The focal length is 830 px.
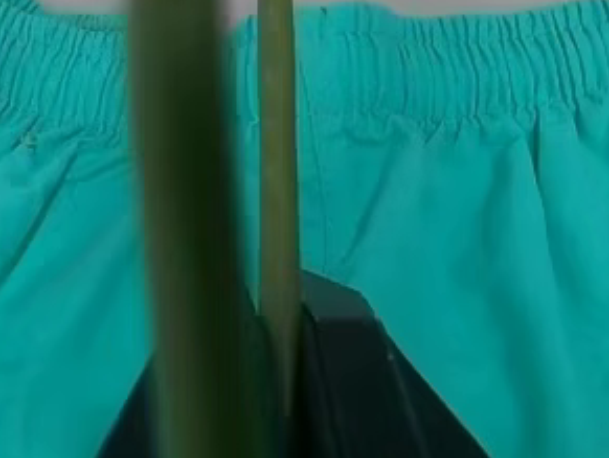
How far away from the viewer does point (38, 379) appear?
0.562 feet

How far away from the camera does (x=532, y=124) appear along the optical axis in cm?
20.5

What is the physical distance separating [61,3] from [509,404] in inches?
6.25

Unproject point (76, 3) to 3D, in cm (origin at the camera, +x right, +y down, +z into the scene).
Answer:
(-6.5, -6.5, 22.9)

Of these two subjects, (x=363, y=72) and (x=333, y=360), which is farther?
(x=363, y=72)

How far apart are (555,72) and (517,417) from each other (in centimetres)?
8.4

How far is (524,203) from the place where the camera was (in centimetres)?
19.4

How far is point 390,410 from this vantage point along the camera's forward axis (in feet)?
0.235

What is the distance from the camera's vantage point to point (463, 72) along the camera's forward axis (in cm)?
20.5

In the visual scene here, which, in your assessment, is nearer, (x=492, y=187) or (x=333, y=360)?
(x=333, y=360)

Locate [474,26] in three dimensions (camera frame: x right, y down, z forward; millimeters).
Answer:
(40, -49, 208)

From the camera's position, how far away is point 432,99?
201 mm

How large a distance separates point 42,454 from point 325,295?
105mm

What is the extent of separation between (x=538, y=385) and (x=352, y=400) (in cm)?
11.6

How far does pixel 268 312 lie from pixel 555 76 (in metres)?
0.142

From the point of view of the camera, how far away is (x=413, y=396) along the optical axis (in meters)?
0.073

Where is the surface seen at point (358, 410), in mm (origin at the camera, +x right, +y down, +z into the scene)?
(4, 16, 71)

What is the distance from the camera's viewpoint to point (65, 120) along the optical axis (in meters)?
0.198

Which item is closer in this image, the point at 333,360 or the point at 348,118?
the point at 333,360

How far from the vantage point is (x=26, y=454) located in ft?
0.542

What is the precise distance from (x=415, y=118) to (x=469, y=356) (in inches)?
2.23
